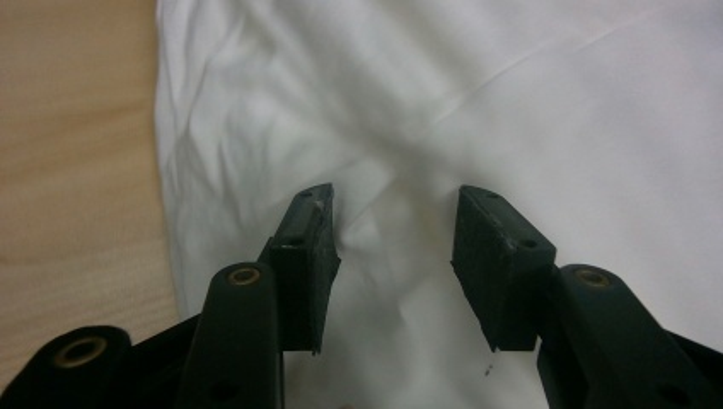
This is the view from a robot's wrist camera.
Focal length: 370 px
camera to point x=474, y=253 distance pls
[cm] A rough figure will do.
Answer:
9
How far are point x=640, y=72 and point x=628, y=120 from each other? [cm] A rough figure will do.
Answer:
3
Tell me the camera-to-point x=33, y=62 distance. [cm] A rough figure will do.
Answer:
15
